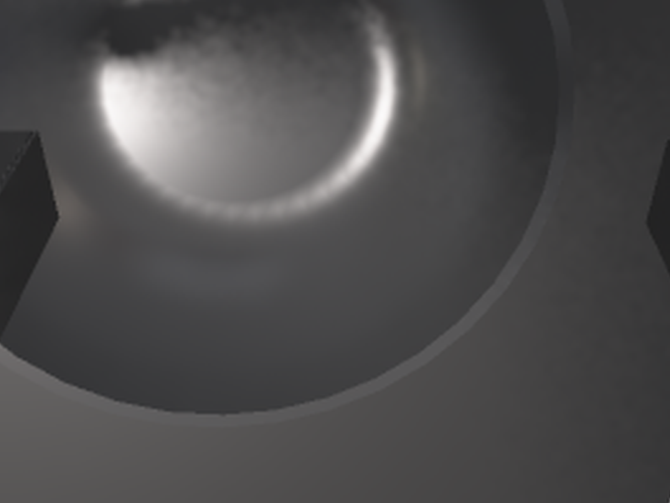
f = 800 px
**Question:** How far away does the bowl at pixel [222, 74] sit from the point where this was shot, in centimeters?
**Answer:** The bowl at pixel [222, 74] sits about 16.3 centimeters away.

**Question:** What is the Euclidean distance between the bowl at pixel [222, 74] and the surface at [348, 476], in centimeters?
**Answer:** approx 11.3 centimeters

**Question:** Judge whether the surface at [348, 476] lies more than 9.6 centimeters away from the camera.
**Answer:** Yep

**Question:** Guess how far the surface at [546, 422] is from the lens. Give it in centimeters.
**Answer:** Depth: 22.0 centimeters.

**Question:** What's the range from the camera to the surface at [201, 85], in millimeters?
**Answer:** 163 millimeters, roughly.

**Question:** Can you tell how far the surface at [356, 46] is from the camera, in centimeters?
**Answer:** The depth is 16.2 centimeters.

